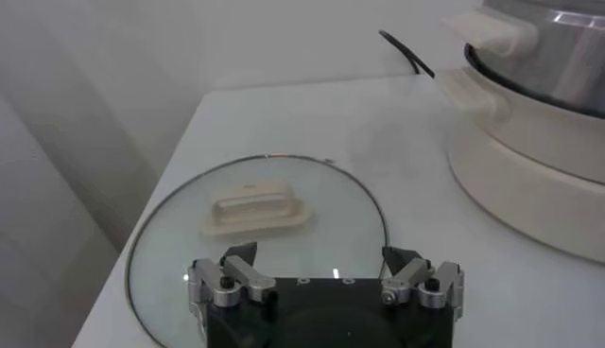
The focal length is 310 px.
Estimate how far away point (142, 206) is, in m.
0.854
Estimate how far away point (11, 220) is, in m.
0.505
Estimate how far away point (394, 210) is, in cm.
37.9
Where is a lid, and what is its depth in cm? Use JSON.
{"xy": [194, 216], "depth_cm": 37.8}
